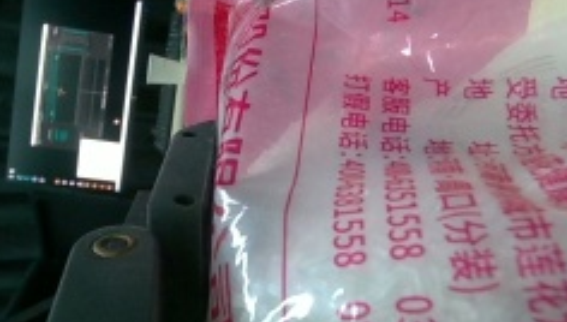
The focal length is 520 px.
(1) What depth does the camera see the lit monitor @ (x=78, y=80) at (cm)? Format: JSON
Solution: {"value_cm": 162.9}
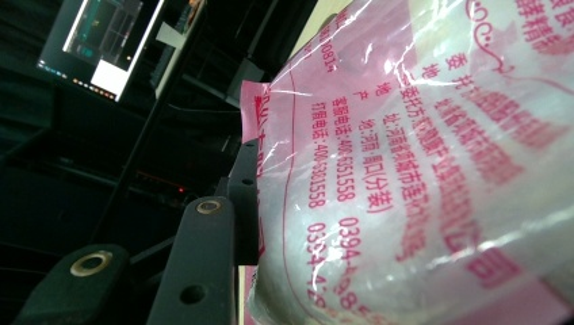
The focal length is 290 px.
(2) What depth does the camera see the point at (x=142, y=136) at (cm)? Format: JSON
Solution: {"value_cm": 110.9}
